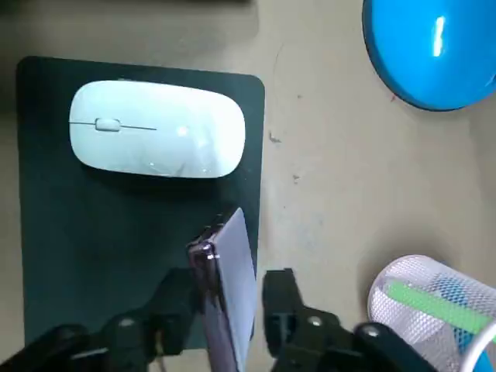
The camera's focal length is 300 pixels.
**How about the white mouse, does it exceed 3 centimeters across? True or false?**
true

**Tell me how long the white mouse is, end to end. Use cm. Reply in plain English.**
Tip to tip, the white mouse measures about 11.0 centimeters.

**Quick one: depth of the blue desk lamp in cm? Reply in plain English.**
The photo places the blue desk lamp at a depth of 22.8 centimeters.

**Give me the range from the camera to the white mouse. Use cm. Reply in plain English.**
In this image, the depth of the white mouse is roughly 18.6 centimeters.

